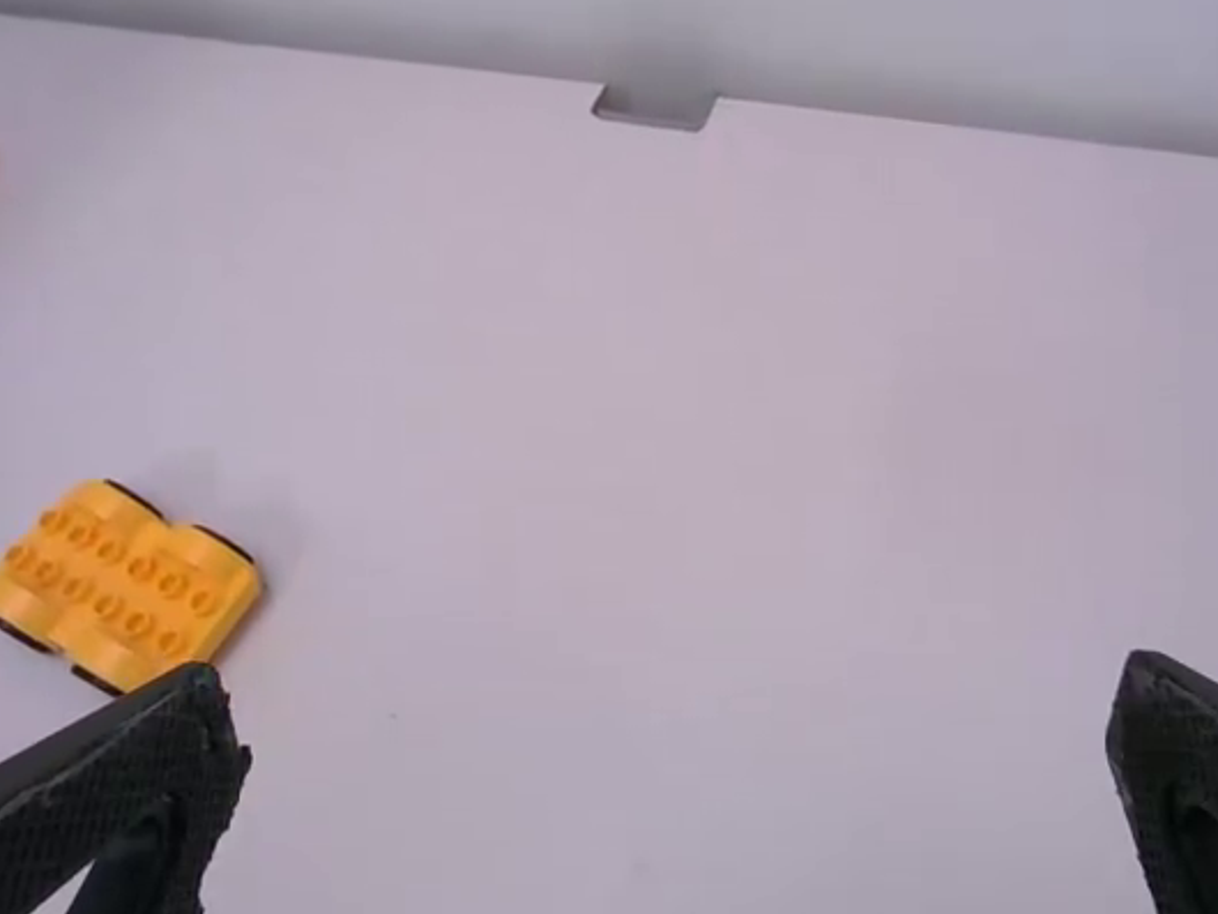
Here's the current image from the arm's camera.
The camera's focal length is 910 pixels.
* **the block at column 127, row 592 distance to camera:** 32 cm
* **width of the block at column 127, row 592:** 6 cm
